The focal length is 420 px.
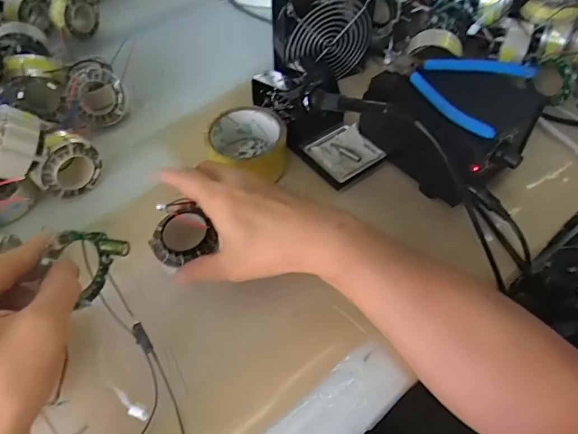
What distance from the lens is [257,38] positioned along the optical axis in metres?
0.64

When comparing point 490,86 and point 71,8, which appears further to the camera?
point 71,8

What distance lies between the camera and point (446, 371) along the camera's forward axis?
0.31m

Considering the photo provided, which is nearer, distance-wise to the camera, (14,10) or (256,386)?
(256,386)

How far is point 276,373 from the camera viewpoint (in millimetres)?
364

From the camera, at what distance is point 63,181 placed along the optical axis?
1.432 ft

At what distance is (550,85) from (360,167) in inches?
10.20

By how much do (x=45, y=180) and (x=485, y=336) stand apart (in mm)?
421

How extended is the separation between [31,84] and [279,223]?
1.331 feet

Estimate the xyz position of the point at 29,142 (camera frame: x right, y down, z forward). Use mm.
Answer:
(-241, -69, 390)

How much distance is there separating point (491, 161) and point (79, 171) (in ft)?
1.38

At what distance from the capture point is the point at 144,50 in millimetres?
621

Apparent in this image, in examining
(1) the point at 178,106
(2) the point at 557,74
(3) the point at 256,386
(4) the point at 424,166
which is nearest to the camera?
(3) the point at 256,386

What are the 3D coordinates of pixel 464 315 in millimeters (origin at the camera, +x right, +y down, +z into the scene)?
(126, 71, 302)

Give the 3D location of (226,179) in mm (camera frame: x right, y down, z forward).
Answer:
(-51, -31, 340)

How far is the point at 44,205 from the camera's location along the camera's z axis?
0.45 m

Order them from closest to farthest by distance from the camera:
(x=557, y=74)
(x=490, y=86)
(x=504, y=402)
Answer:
(x=504, y=402) → (x=490, y=86) → (x=557, y=74)

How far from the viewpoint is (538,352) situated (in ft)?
1.00

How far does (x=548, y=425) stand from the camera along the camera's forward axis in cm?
28.8

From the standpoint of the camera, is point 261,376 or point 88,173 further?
point 88,173

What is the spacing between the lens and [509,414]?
300mm

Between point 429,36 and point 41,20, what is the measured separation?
55.9cm

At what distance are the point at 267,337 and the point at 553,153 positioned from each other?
1.324 ft
